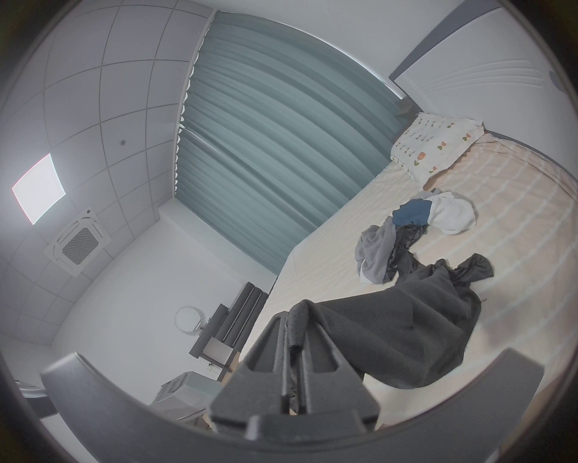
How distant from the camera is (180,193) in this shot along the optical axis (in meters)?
2.76

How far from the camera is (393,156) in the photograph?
38.10 inches

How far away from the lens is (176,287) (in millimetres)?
2441

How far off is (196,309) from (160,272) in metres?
0.99

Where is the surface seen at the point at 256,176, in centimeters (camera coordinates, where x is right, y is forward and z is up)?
(-42.4, 195.9, 71.8)

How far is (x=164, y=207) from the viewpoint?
269.4 centimetres

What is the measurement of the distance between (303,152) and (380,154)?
793mm

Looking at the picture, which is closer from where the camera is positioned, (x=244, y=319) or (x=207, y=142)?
(x=207, y=142)

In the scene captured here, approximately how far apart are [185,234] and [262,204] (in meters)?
1.82

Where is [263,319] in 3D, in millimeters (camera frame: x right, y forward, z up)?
(-217, 1263, -771)

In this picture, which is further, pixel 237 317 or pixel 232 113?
pixel 237 317

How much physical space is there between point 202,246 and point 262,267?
128.5 cm

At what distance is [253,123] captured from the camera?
152.0 cm

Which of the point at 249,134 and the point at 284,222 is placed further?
the point at 284,222

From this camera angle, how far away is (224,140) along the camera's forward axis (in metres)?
1.76

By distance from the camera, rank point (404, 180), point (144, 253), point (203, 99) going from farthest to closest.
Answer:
point (144, 253), point (203, 99), point (404, 180)

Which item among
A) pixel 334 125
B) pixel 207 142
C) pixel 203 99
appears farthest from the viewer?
pixel 207 142

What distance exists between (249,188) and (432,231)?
2086 millimetres

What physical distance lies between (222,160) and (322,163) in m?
1.38

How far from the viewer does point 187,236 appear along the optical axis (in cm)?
277.2

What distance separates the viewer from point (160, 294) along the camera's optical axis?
2227 millimetres

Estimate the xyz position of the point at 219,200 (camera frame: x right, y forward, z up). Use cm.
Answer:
(-115.4, 247.6, 53.4)

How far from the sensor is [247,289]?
2.85 meters
